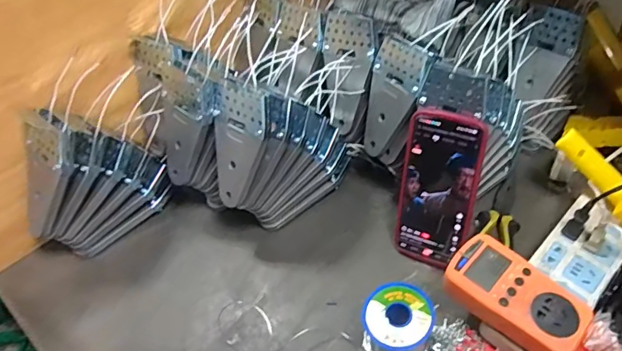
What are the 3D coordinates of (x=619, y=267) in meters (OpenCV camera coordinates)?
(0.320, 0.096, 0.436)

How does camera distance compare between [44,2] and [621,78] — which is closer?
[44,2]

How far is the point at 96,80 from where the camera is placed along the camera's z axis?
0.548 m

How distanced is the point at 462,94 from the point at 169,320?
1.281 ft

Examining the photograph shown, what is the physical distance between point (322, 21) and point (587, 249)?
0.392 meters

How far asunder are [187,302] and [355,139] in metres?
0.274

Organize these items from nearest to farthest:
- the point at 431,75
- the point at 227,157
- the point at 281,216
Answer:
the point at 431,75
the point at 227,157
the point at 281,216

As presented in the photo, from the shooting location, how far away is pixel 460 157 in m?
0.455

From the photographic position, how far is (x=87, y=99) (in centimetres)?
54.9

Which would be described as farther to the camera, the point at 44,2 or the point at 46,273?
the point at 46,273

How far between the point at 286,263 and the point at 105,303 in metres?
0.204

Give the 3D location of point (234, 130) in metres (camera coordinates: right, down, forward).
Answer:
(-0.077, -0.046, 0.495)

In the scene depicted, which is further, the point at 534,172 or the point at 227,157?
the point at 534,172

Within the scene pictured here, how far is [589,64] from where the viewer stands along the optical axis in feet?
1.999

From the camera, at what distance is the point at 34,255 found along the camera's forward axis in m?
0.616

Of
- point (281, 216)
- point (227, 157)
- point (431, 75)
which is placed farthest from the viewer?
point (281, 216)

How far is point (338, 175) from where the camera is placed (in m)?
0.589

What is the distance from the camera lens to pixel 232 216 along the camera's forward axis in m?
0.602

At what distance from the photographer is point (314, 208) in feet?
1.930

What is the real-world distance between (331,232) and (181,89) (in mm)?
234

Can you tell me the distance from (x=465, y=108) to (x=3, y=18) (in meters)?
0.444

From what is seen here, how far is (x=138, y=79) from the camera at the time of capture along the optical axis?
570mm

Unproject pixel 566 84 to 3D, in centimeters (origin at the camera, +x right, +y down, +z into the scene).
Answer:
(32.5, -11.6, 55.1)
